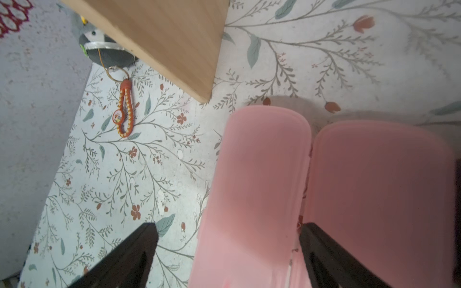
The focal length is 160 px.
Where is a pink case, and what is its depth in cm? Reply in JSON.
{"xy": [247, 234], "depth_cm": 14.7}
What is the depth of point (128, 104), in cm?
24.2
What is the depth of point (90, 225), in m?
0.238
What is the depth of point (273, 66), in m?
0.168
